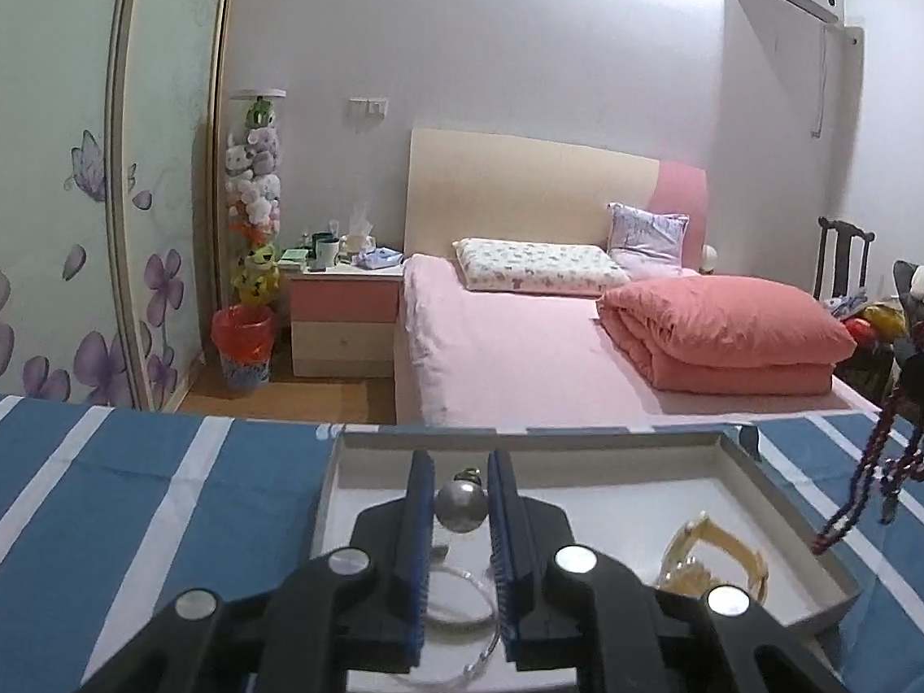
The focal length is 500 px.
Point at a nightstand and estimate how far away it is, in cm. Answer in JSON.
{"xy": [342, 310], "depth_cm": 191.8}
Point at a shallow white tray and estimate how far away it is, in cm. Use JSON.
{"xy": [627, 490], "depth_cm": 36.3}
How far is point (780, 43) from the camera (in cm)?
201.8
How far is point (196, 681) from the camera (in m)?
0.05
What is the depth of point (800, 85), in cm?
212.6
